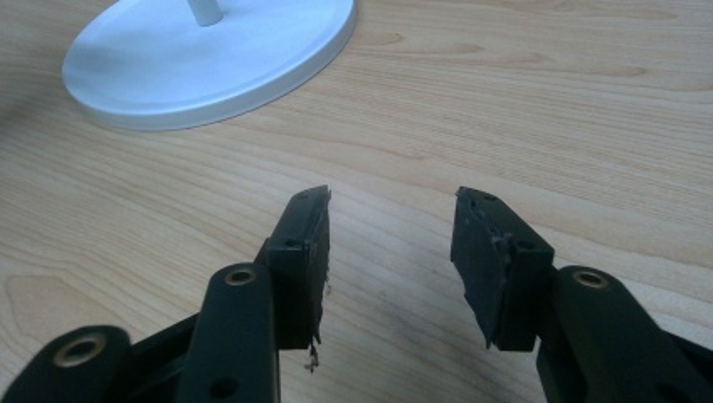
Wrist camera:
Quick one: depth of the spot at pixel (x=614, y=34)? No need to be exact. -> 21 centimeters.
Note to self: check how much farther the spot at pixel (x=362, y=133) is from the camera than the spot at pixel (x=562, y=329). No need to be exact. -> 13 centimeters.
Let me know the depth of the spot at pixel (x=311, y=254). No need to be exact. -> 8 centimeters.
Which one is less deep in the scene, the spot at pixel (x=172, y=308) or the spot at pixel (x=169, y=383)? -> The spot at pixel (x=169, y=383).
